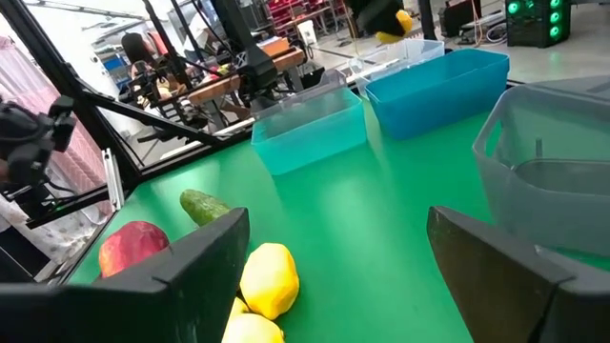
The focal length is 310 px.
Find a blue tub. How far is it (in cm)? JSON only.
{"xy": [448, 90], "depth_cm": 46.3}
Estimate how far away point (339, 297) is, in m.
0.298
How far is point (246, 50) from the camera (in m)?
0.674
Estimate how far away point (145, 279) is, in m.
0.062
